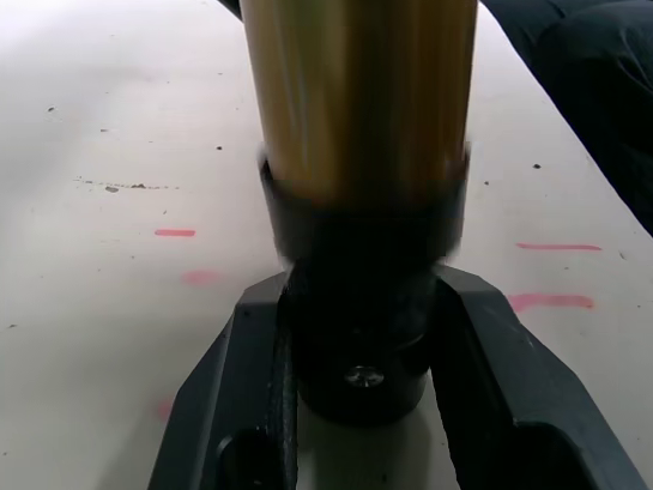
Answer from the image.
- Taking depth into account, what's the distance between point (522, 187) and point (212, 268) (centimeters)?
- 9.4 cm
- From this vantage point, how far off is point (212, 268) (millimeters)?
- 114 mm
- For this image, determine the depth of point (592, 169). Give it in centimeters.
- 15.2 cm
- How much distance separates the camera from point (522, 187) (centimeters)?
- 14.3 cm
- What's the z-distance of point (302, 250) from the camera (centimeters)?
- 6.9 cm
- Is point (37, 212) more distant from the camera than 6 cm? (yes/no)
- yes
